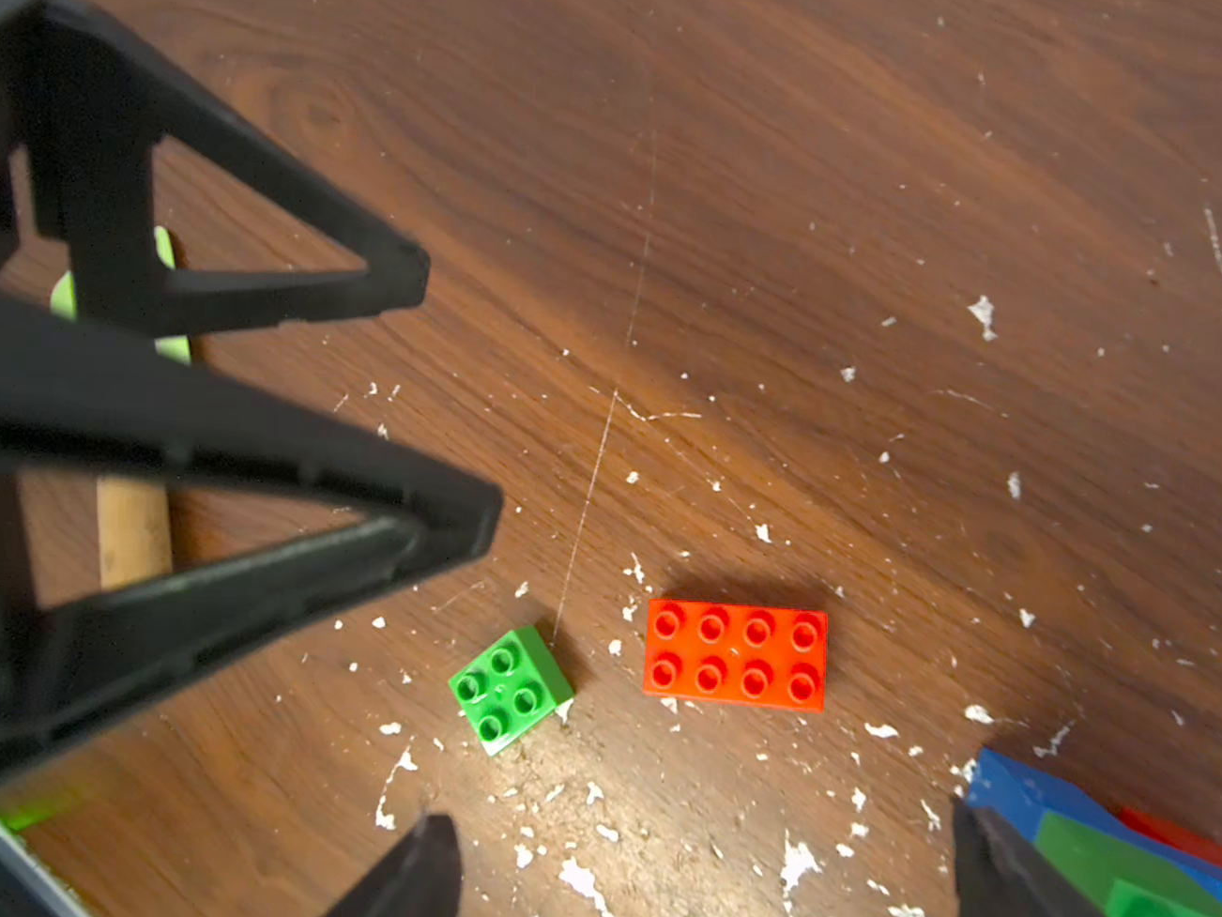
Which half of the photo could be discarded by mistake without losing the green toy brick at [1171, 912], left or right?
(1) left (2) right
(1) left

If the camera moved only as far as the green toy brick at [1171, 912] is away, would it still fall short of the long red brick at [735, 655]?
(1) no (2) yes
(2) yes

Is the green toy brick at [1171, 912] closer to the image's left edge than to its right edge?
(1) yes (2) no
(2) no

Were the two exactly the same model, which would appear tinier in this gripper's view, the green toy brick at [1171, 912] or the small green brick at [511, 689]?
(1) the small green brick (2) the green toy brick
(1) the small green brick

Trimming the image from the top edge downward, which of the green toy brick at [1171, 912] or the small green brick at [511, 689] stays visible longer?
(1) the green toy brick (2) the small green brick
(1) the green toy brick

